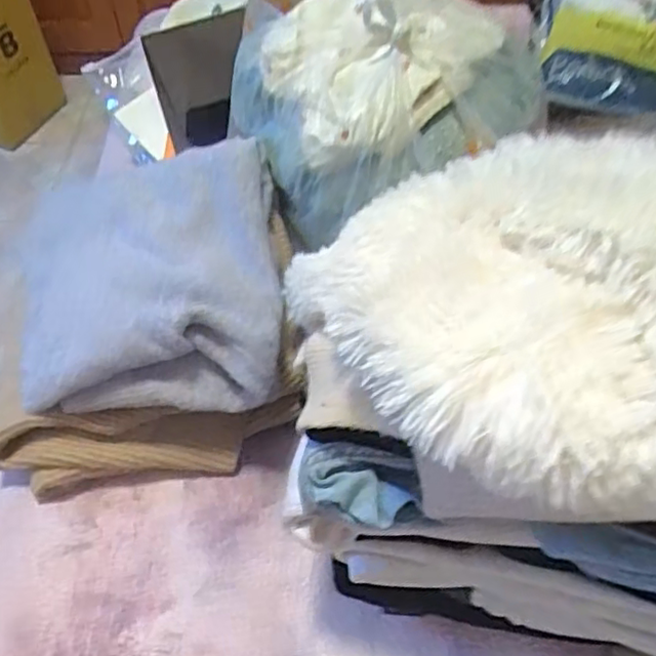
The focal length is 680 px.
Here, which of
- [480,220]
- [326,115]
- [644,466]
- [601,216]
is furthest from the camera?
[326,115]

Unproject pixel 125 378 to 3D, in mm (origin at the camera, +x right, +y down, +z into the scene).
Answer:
(-183, 46, 597)

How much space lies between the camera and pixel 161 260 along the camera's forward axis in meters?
0.638

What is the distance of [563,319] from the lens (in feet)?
1.078

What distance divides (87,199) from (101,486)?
1.033 feet

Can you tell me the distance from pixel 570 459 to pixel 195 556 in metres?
0.407

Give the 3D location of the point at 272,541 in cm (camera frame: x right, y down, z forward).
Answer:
(-5.3, 20.0, 61.8)

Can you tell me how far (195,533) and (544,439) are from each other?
40.6 centimetres

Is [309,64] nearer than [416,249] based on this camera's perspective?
No

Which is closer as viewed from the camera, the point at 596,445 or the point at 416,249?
the point at 596,445

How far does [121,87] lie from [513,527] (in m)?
0.864

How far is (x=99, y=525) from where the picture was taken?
0.624 meters

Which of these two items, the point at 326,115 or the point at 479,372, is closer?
the point at 479,372

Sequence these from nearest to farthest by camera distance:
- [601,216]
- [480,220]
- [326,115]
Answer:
1. [601,216]
2. [480,220]
3. [326,115]

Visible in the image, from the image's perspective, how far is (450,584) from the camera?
523 mm

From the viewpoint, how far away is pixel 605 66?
83.0 cm

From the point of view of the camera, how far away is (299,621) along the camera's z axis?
22.94 inches

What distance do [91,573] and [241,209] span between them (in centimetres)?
36.7

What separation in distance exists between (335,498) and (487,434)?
0.155 metres

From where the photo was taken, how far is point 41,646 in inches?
21.91

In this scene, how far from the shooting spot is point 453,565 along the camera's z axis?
507mm

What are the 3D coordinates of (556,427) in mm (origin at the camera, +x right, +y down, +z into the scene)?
(101, 45, 309)

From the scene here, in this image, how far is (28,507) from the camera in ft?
2.095
